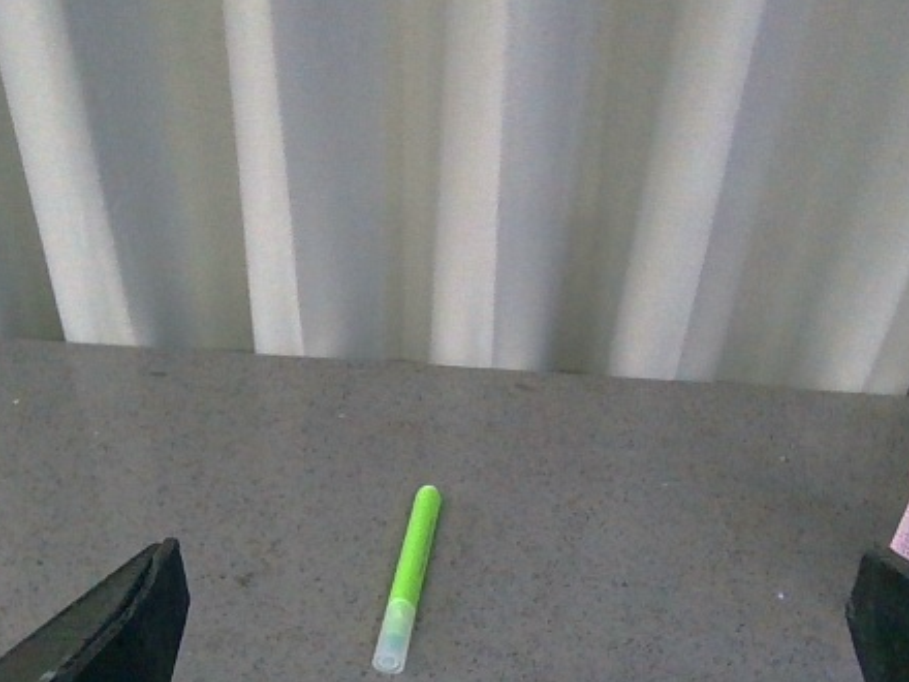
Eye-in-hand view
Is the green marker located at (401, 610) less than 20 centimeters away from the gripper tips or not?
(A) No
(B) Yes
A
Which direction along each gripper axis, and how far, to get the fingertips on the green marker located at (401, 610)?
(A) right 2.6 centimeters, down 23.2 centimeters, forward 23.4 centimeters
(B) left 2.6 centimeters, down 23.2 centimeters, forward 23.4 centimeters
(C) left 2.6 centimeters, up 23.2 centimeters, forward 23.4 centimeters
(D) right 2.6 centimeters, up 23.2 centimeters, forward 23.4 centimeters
B
